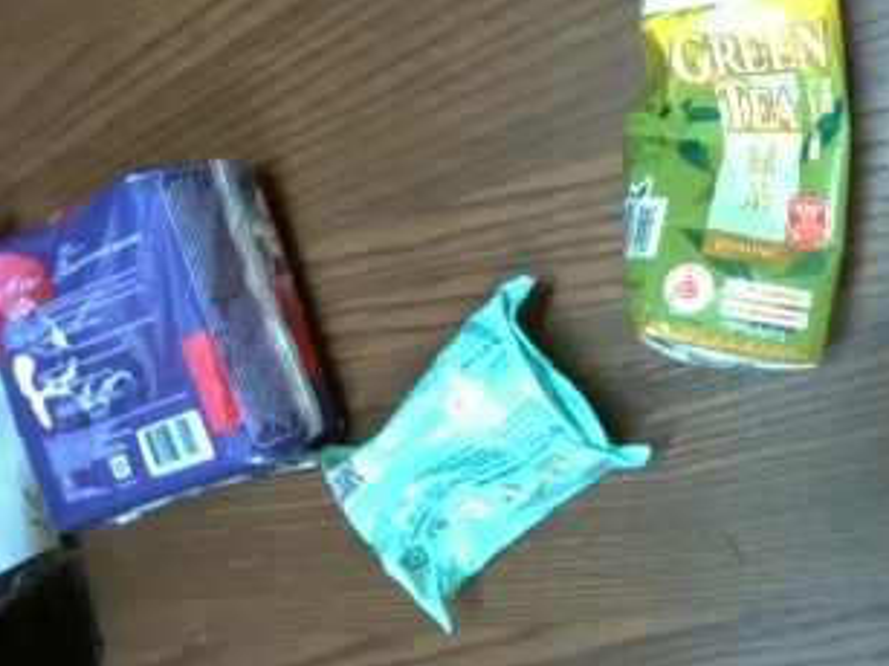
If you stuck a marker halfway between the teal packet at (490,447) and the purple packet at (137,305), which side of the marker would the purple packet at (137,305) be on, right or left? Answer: Left
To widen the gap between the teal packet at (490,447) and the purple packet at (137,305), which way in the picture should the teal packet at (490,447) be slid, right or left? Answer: Right
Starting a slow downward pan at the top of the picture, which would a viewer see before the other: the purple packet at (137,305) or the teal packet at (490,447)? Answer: The purple packet
